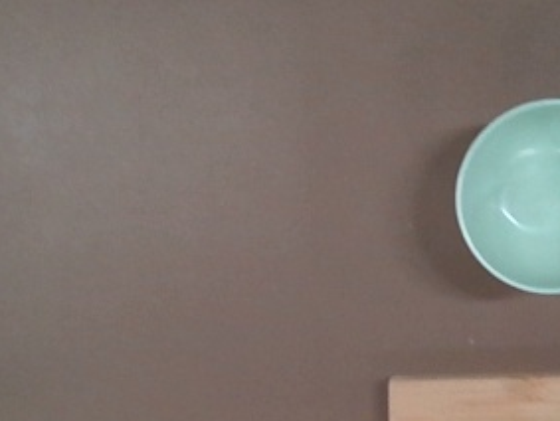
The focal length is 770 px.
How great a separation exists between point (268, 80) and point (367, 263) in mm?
145

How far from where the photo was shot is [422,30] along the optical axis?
0.531 m

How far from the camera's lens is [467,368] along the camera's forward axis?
0.528m

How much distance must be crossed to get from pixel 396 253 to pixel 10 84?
0.982 ft

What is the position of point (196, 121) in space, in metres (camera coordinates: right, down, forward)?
(-0.057, -0.061, 0.558)

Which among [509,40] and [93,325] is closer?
[509,40]

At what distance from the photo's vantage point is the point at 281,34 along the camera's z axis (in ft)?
1.795

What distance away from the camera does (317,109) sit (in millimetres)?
544

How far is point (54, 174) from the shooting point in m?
0.576

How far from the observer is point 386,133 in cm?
53.6

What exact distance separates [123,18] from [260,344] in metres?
0.247

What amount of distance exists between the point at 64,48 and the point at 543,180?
345 mm

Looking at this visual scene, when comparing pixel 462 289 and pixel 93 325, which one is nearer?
pixel 462 289

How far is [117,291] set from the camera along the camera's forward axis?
0.570 m

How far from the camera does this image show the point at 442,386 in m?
0.519

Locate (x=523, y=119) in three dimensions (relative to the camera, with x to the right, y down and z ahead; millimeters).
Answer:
(153, -57, 478)

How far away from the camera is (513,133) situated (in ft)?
1.596

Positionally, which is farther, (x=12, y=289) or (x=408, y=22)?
(x=12, y=289)

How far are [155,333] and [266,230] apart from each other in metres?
0.112

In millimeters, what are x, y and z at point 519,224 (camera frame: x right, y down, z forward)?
(163, 9, 509)

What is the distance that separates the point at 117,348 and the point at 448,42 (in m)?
0.321
